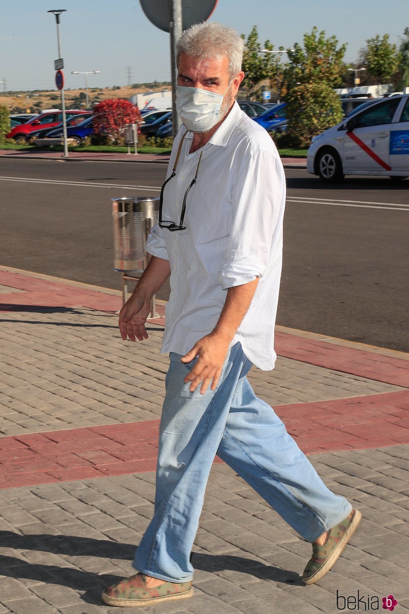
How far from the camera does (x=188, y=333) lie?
111 inches

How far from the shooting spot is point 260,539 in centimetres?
338

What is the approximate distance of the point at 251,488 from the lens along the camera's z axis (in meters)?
3.92

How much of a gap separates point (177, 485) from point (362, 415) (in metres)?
2.27

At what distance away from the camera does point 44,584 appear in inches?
120

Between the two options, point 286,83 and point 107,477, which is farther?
point 286,83

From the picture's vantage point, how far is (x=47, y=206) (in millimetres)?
15930

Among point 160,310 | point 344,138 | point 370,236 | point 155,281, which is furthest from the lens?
point 344,138

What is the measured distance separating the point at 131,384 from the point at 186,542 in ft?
8.89

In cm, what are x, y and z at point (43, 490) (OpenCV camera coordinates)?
(-73, 82, 387)

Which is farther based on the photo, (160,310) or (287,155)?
(287,155)

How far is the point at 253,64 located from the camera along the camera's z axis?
159 ft

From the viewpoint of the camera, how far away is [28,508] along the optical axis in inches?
145

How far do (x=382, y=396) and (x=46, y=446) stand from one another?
2.05 meters

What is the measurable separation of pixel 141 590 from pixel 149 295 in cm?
106

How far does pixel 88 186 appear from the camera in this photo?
63.5 feet

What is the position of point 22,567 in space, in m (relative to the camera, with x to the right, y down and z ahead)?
(-0.67, 0.96, 3.18)

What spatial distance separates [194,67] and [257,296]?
0.76 m

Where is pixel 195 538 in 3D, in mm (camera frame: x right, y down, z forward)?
(-34, 917, 3410)

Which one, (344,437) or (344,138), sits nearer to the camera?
(344,437)

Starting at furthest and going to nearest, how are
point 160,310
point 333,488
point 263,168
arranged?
point 160,310
point 333,488
point 263,168

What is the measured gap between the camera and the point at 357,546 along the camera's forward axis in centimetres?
330

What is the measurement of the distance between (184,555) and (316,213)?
37.4ft
